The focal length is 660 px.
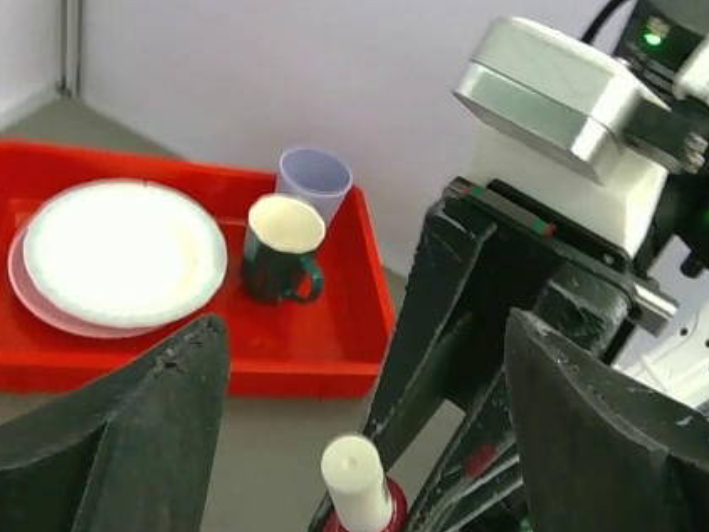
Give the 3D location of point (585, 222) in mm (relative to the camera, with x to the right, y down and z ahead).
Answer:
(69, -13, 196)

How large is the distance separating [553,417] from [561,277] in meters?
0.088

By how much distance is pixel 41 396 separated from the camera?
626 mm

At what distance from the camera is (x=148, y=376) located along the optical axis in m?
0.104

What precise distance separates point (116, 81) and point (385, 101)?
1.351ft

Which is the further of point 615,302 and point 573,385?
point 615,302

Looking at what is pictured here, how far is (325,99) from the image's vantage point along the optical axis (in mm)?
821

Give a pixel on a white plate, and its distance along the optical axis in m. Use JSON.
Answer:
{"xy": [121, 249], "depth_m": 0.721}

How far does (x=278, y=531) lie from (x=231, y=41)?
57.8 cm

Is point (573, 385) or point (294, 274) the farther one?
point (294, 274)

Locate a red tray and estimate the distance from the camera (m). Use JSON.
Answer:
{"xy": [66, 363], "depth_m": 0.576}

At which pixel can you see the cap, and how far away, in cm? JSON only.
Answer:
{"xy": [355, 479], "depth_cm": 17.3}

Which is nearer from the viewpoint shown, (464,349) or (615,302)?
(615,302)

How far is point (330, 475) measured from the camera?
173mm

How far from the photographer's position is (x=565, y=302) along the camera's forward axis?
0.184 metres

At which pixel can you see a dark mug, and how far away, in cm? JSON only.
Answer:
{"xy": [279, 247], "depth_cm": 69.2}

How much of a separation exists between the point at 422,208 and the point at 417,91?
0.162 metres

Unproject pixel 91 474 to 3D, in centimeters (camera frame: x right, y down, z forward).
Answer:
(-3.2, 2.5, 8.0)

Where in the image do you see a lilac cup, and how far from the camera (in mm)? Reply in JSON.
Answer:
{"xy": [313, 183], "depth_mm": 800}

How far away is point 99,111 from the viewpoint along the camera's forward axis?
3.113 feet

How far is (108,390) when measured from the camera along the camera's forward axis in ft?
0.326

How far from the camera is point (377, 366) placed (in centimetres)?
67.5
